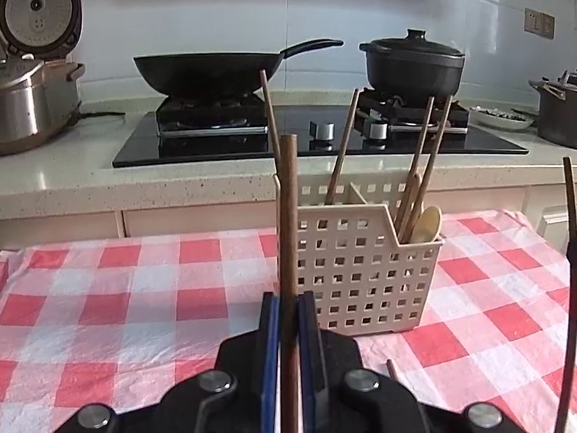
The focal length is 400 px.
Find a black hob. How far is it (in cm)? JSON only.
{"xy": [154, 141], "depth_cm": 67.5}
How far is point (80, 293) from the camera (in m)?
0.42
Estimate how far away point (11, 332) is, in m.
0.34
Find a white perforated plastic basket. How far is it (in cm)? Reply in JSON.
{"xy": [370, 285], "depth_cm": 34.6}
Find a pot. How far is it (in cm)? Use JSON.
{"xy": [412, 69], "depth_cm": 75.5}
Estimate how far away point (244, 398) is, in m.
0.08
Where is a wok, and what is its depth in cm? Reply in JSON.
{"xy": [175, 75], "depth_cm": 66.6}
